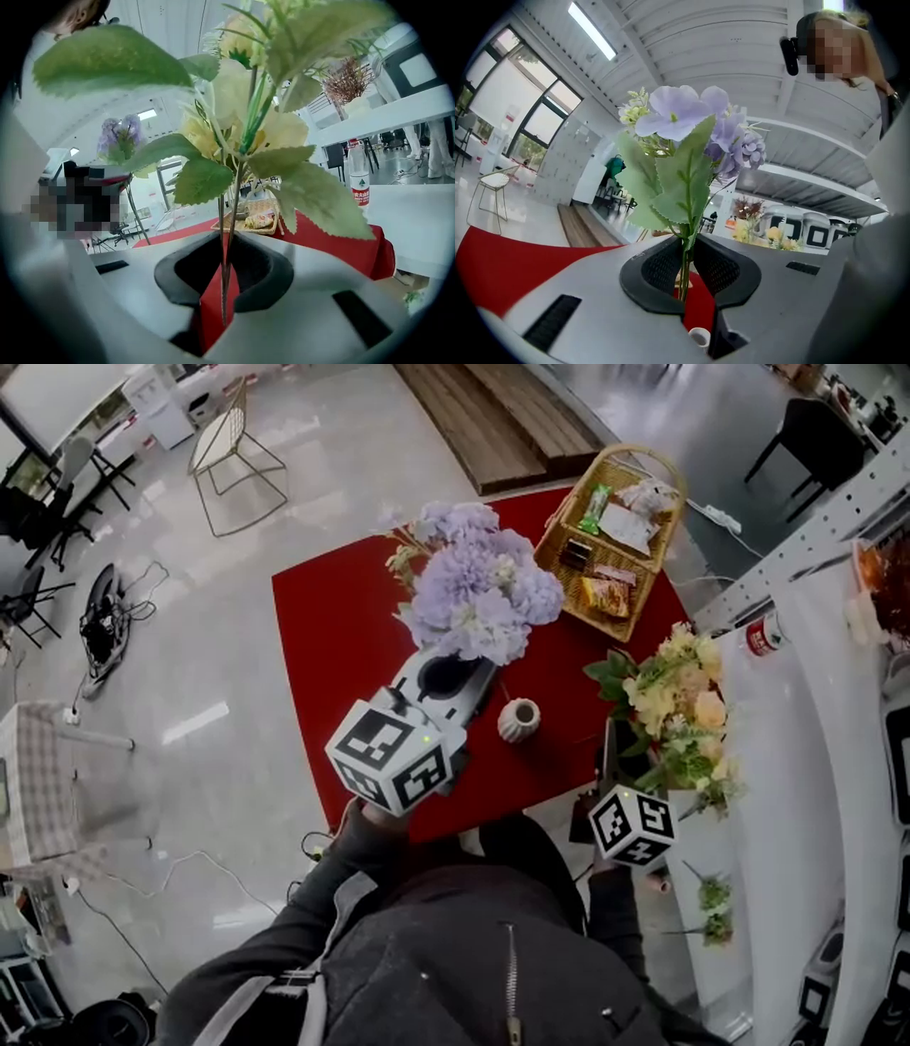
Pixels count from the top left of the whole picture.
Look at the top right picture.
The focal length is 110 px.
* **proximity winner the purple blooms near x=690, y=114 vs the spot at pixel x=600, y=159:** purple blooms near x=690, y=114
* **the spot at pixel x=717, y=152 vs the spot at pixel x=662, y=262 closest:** spot at pixel x=662, y=262
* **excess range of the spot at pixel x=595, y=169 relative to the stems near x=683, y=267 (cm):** 207.2
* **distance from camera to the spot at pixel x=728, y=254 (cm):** 6.2
